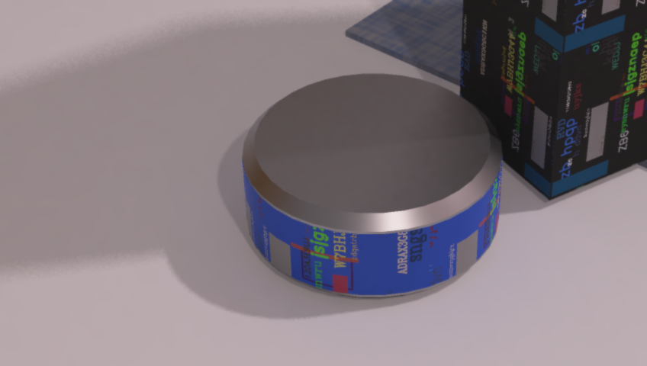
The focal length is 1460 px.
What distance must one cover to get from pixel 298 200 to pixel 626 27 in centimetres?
12.1

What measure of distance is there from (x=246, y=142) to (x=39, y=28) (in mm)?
160

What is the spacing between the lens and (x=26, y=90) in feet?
1.856

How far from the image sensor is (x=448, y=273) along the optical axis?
0.464m

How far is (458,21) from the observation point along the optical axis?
592 mm

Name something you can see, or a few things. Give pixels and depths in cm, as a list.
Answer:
- can (372,184): 45.6 cm

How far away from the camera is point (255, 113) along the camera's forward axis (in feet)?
1.801

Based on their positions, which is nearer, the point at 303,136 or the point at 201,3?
the point at 303,136

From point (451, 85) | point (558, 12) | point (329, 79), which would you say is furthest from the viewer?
point (451, 85)

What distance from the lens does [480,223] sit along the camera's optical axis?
0.464 m

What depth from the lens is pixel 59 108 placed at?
55.5 centimetres

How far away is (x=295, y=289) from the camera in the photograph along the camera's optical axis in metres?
0.471

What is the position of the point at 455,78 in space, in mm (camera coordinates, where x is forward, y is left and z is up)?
(560, -51, 40)

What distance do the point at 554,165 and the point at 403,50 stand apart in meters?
0.109

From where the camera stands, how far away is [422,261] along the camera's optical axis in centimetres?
45.5

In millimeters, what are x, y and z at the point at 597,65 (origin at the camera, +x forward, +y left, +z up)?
(473, -89, 38)

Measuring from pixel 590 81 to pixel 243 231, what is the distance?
126 mm

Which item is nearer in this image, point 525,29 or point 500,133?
point 525,29
